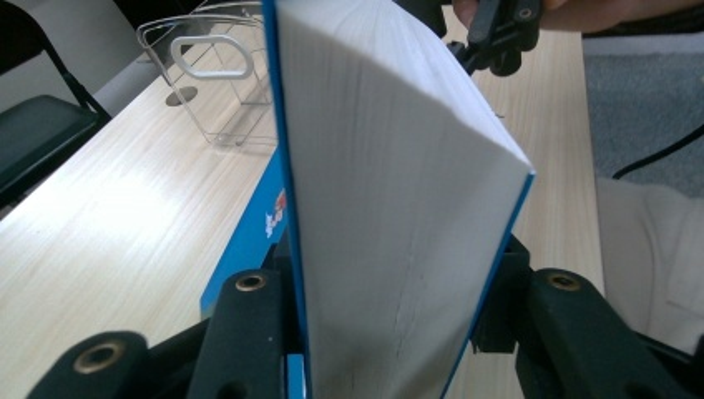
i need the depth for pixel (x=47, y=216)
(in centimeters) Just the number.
40.2
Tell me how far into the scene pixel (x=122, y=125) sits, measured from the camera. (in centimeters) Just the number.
49.9
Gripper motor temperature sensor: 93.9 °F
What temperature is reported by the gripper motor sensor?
The gripper motor sensor reports a temperature of 93.9 °F.
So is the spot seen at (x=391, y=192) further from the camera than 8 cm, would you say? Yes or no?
No
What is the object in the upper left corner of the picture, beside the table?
It is a black chair.
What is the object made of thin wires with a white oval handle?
A wire basket
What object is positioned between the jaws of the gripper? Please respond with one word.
Book
